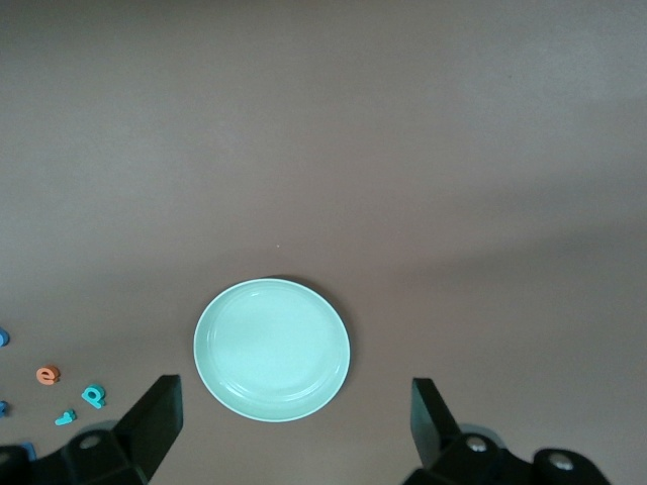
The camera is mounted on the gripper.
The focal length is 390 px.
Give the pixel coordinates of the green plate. x=272, y=350
